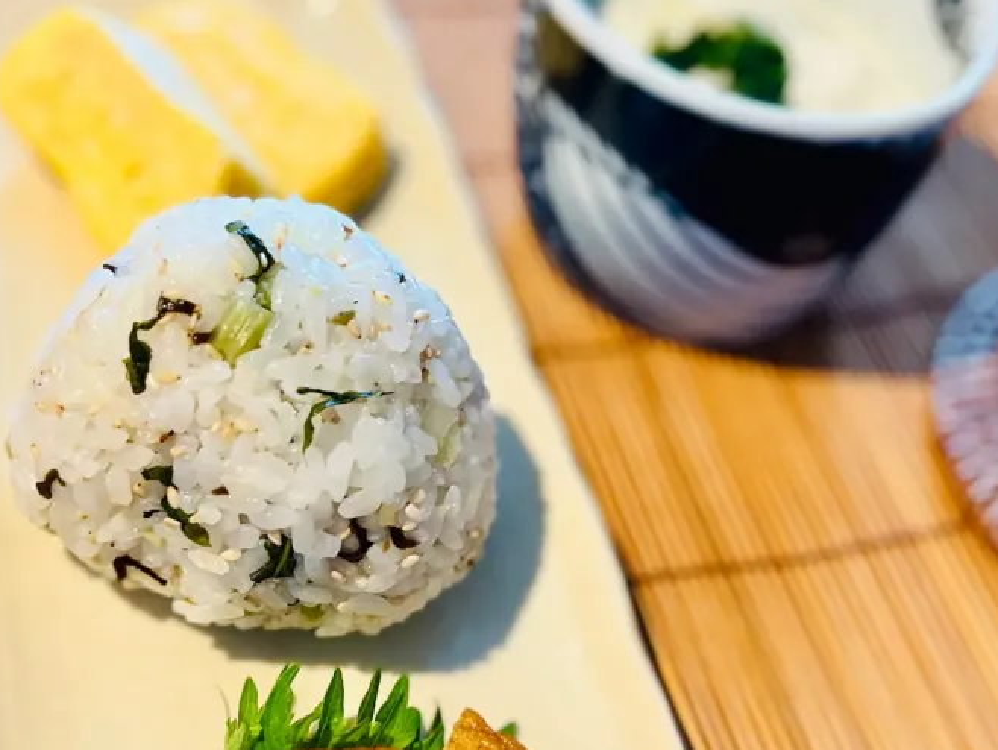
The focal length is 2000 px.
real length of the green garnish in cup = 2.5 centimetres
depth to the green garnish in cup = 36.9 centimetres
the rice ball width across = 7.0 centimetres
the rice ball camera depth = 29.3 centimetres
